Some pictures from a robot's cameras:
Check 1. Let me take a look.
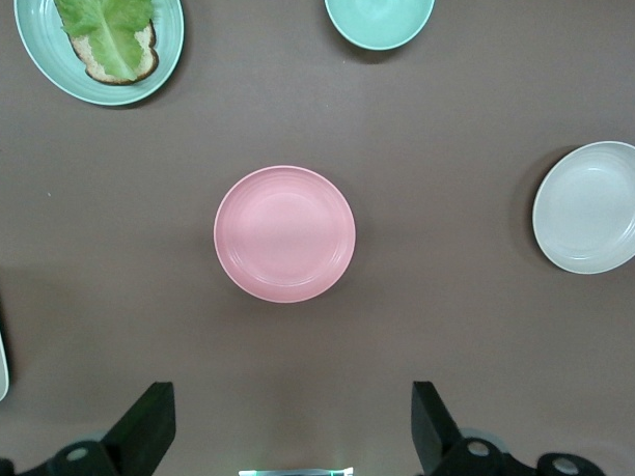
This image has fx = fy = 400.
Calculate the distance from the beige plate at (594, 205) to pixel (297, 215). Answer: ~44.0 cm
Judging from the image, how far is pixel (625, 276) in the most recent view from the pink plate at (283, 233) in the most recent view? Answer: My estimate is 54.1 cm.
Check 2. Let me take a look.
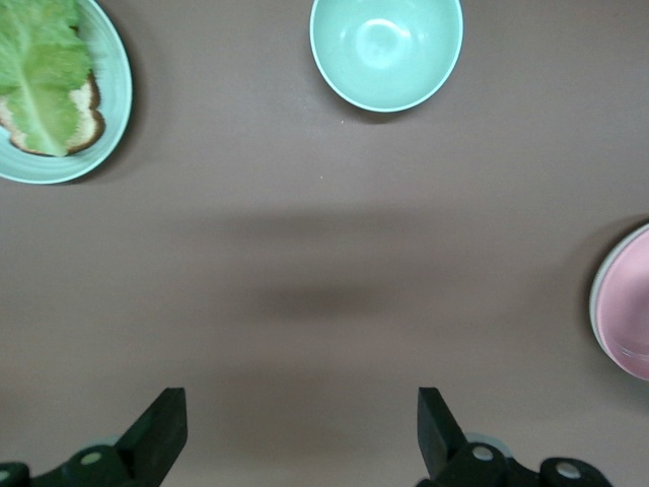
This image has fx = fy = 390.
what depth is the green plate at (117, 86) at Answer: Somewhere near 39.1 cm.
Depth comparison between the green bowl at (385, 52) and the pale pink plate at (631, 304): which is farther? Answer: The pale pink plate sits farther back.
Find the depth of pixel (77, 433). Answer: Close to 48.3 cm.
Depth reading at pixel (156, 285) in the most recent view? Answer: Pixel (156, 285) in the most recent view sits about 44.1 cm away.
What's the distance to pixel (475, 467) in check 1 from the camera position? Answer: Pixel (475, 467) in check 1 sits about 9.6 cm away.
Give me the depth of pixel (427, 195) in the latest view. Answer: Its depth is about 42.5 cm.
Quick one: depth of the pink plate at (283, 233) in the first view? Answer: The camera is 58.4 cm from the pink plate at (283, 233) in the first view.
